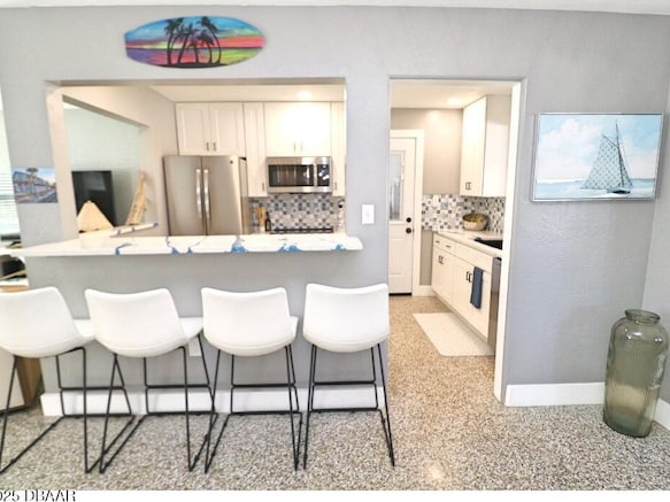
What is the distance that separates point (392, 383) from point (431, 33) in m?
2.36

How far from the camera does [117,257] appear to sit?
2.12 meters

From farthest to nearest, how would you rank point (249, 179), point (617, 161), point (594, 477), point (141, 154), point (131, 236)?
1. point (249, 179)
2. point (141, 154)
3. point (131, 236)
4. point (617, 161)
5. point (594, 477)

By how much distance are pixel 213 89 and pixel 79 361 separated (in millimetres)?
2644

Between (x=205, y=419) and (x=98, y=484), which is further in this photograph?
(x=205, y=419)

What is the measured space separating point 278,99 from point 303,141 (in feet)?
1.74

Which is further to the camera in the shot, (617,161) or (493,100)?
(493,100)

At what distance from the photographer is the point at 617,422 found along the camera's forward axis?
206 cm

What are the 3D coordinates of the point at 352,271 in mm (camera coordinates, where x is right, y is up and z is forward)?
(111, -133, 2168)

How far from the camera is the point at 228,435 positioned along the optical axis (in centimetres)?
208

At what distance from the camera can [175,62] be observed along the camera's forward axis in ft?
6.48

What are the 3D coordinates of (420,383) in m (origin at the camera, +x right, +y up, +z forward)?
(0.66, -1.02, 2.61)

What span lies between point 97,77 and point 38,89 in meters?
0.34

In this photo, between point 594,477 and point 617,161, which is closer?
point 594,477

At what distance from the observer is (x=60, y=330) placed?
72.0 inches

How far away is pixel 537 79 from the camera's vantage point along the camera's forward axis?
2.03m

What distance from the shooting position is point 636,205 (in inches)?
84.5

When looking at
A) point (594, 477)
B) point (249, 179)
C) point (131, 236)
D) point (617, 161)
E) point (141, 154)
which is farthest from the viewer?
point (249, 179)

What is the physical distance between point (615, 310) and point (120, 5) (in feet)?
11.7

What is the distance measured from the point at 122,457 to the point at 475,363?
2.58 metres

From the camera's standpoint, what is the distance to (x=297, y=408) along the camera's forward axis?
2.27 m

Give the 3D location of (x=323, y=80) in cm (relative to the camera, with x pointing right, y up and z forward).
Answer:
(-7, 102, 205)

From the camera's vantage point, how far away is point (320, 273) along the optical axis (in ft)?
7.11
